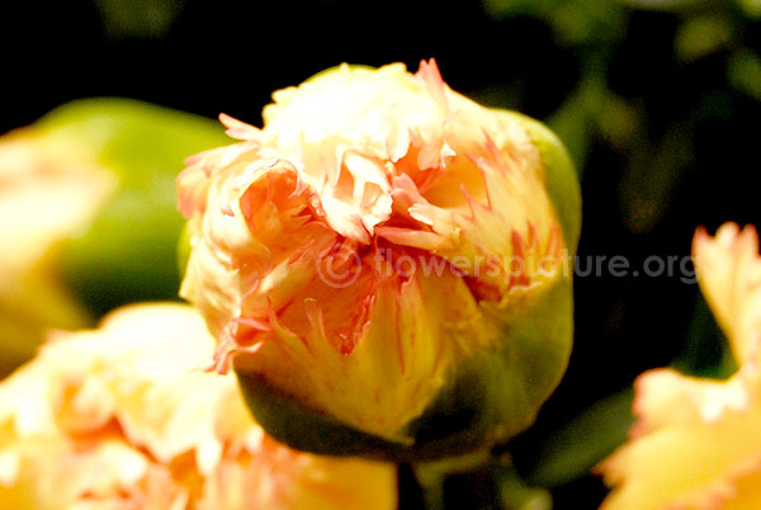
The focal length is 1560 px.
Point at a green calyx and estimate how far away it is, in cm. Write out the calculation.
Location: (458, 404)
Endpoints: (278, 439), (567, 358)
Size in the image = √((567 - 278)² + (439 - 358)²) = 300 px
Real size ≈ 1.8 cm
Distance = focal length × real size / size in the image = 1560 × 1.8 / 300 = 9.4 cm
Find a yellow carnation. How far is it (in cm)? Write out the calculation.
Location: (387, 259)
Endpoints: (197, 156), (562, 366)
Size in the image = √((562 - 197)² + (366 - 156)²) = 421 px
Real size ≈ 2.4 cm
Distance = focal length × real size / size in the image = 1560 × 2.4 / 421 = 8.9 cm
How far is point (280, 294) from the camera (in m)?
0.09
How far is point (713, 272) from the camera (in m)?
0.11
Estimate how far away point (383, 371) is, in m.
0.09
